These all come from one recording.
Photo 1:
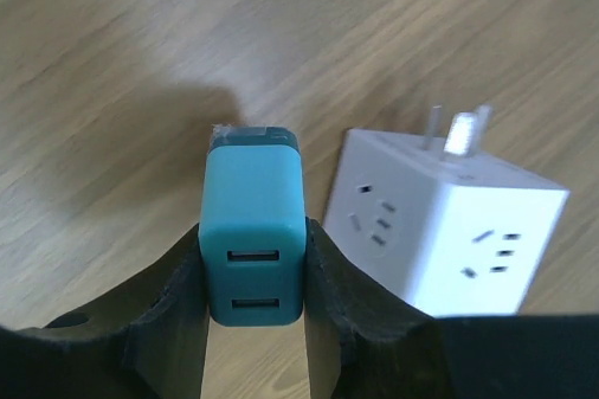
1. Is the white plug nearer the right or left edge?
right
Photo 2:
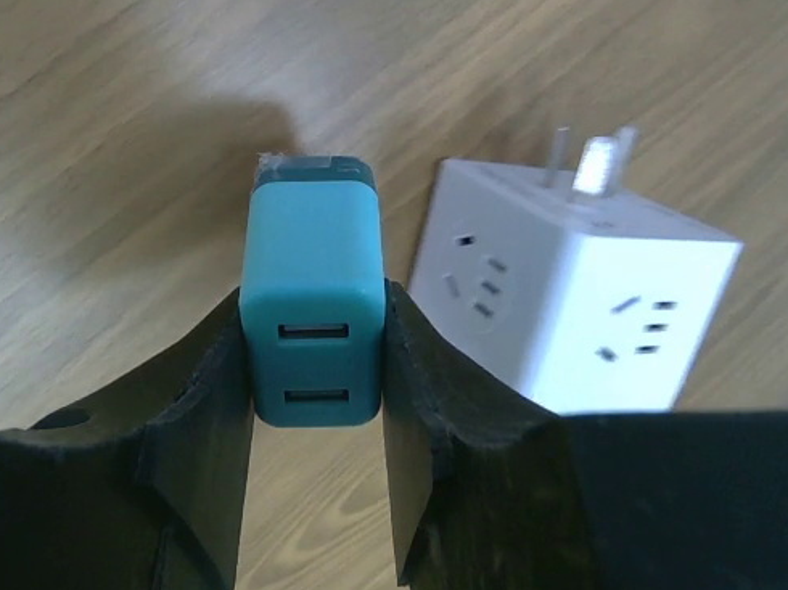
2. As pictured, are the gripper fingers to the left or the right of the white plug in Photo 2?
left
